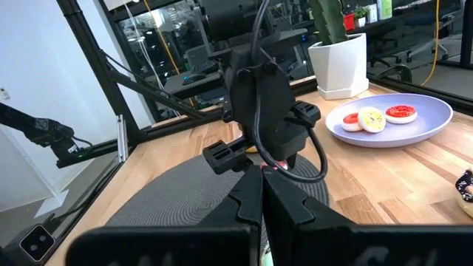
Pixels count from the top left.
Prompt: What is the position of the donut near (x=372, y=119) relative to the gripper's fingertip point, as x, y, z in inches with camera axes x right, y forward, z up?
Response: [8.7, 12.4, 1.8]

